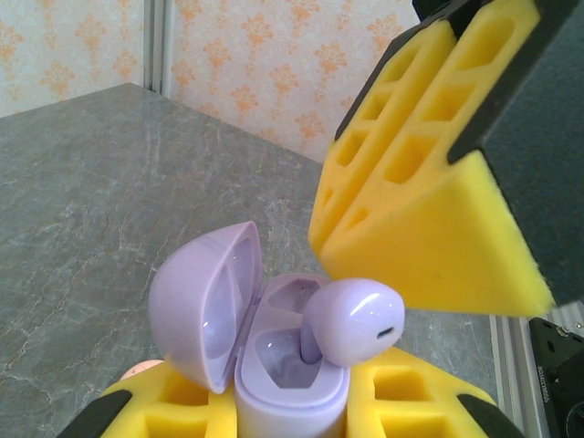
(1) In comparison with the lid, is the lilac earbud positioned left or right in the photo?
Solution: right
(2) To put the lilac charging case at pixel (222, 326) where the lilac earbud is, should it go right or left in the photo?
Solution: right
(3) From this view, does the lilac earbud appear wider than 1.7 inches? (yes/no)
Solution: No.
